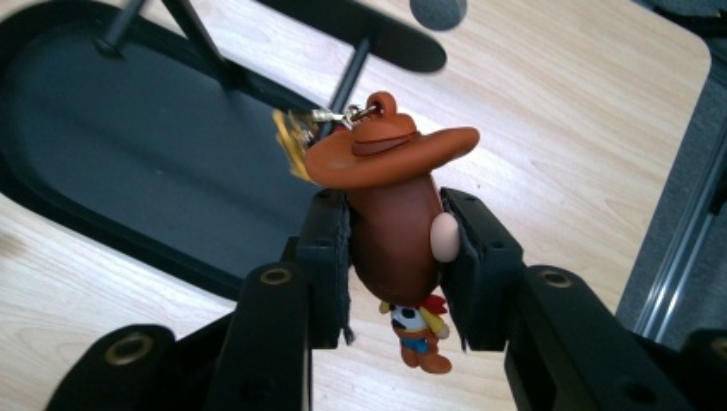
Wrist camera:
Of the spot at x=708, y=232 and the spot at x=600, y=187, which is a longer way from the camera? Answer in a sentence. The spot at x=708, y=232, it's more distant.
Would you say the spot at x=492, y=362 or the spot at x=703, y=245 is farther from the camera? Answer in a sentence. That would be the spot at x=703, y=245.
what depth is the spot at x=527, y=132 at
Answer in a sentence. I'd say 31.7cm.
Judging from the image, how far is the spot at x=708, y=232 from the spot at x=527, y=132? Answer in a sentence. It's about 125.7cm.
